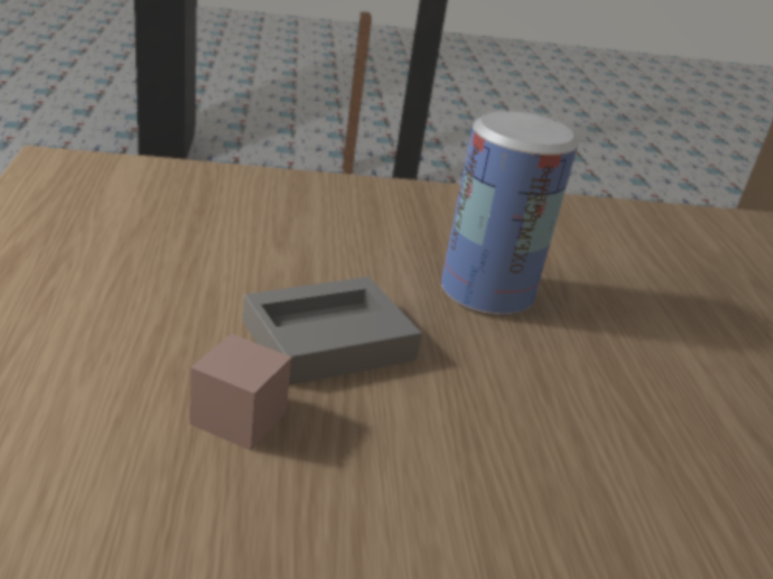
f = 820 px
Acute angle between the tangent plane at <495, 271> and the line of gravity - 0°
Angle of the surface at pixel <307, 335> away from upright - 90°
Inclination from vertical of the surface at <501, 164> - 0°
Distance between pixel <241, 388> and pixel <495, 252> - 8 inches
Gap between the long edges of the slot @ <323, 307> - 1 inch
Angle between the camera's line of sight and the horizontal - 30°
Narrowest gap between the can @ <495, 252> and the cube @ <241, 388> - 7 inches
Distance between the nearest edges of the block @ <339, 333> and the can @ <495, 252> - 2 inches
